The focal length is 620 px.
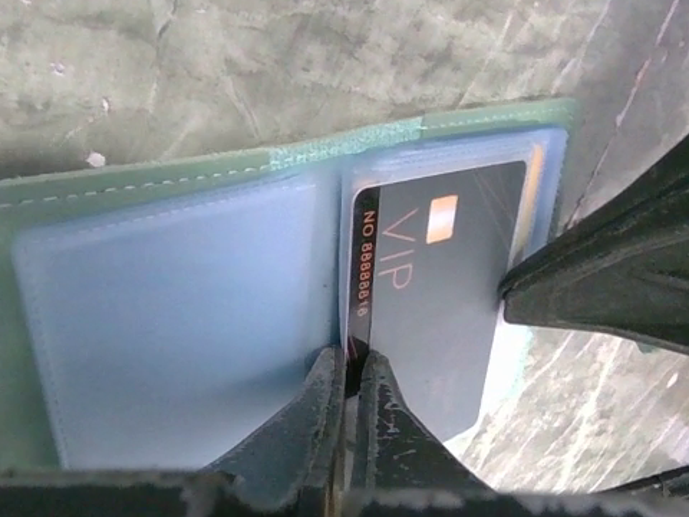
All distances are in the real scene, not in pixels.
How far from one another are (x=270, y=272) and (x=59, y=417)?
0.157 ft

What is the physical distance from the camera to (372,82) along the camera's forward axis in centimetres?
13.4

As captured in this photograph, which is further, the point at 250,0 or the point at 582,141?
the point at 582,141

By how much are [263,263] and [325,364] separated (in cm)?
2.5

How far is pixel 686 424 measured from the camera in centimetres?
38.2

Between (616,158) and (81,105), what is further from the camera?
(616,158)

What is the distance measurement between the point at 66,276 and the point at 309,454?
0.054 metres

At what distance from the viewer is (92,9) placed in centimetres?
9.9

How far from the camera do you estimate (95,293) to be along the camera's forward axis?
11.1 cm

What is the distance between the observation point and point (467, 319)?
6.70 inches

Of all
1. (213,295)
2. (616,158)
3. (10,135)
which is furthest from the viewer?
(616,158)

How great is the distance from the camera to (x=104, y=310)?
11.3cm

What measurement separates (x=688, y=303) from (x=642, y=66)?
80 millimetres

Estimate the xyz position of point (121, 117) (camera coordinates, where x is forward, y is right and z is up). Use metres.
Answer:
(0.108, -0.037, 0.024)

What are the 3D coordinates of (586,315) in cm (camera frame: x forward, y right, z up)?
(16.1, 6.5, -1.5)

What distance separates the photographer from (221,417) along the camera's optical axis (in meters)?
0.137

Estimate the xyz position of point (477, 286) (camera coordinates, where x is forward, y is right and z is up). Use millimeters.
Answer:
(168, 37, -8)

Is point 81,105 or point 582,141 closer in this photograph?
point 81,105

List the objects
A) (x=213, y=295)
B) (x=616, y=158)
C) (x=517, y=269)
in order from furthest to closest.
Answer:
(x=616, y=158), (x=517, y=269), (x=213, y=295)

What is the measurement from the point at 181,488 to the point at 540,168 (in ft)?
0.503

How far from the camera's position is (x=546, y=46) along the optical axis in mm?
161

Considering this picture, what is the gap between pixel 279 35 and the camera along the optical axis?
0.118 meters

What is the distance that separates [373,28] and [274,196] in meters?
0.040
